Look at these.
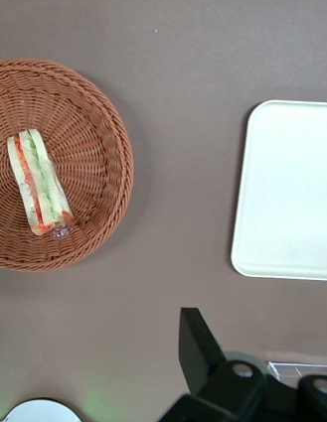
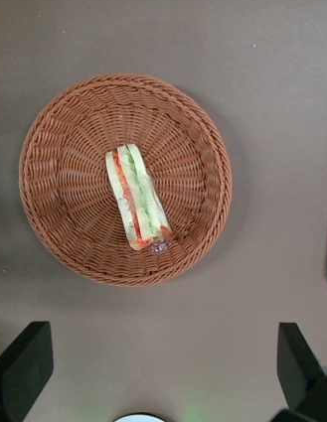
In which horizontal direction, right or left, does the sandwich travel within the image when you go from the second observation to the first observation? Left.
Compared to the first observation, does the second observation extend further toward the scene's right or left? Left.
